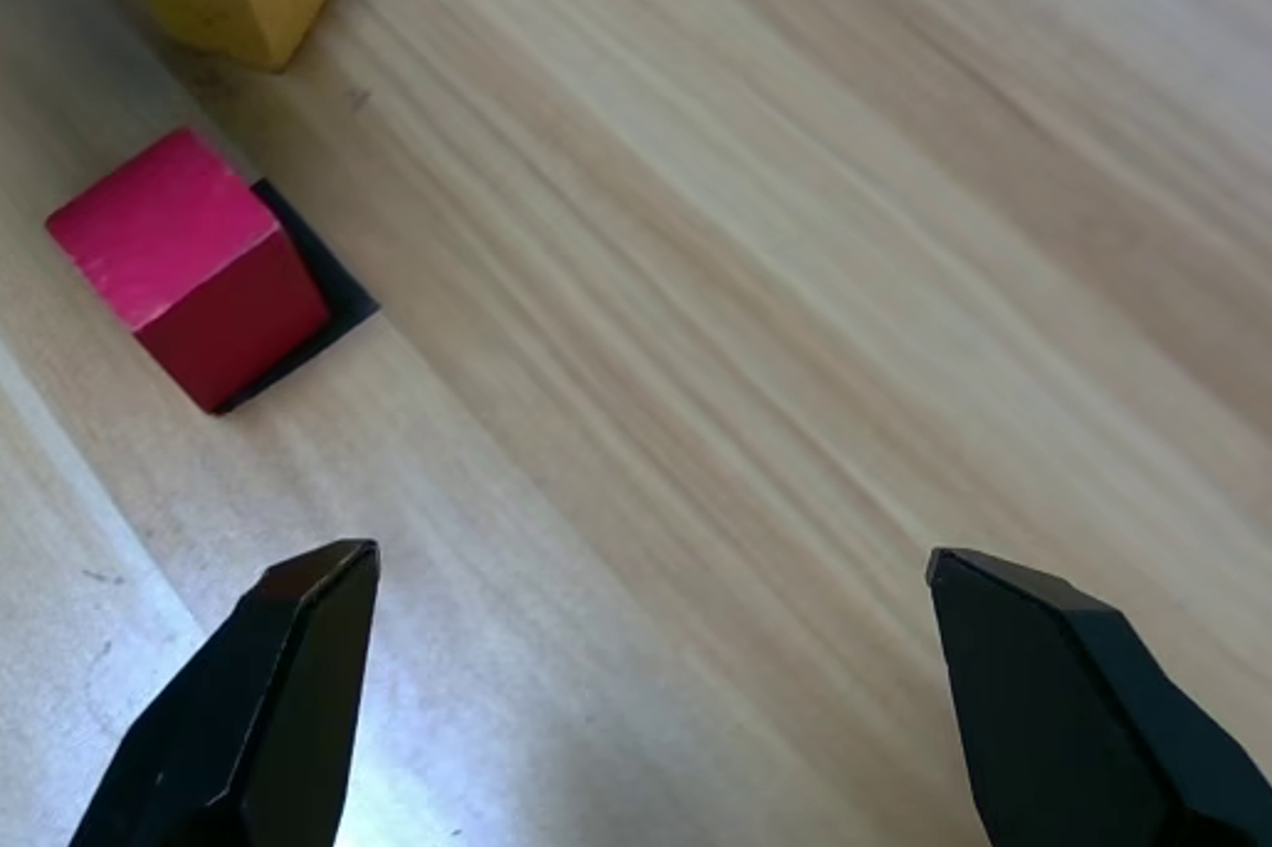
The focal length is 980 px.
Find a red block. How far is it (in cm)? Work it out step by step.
Pixel: (186, 258)
Edge pixels: (124, 322), (265, 209)
Size in the image = √((265 − 124)² + (322 − 209)²) = 181 px
True size ≈ 3.8 cm
Depth = focal length × true size / size in the image = 980 × 3.8 / 181 = 20.6 cm
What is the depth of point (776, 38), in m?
0.268
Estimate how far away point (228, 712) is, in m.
0.087
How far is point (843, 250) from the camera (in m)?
0.244
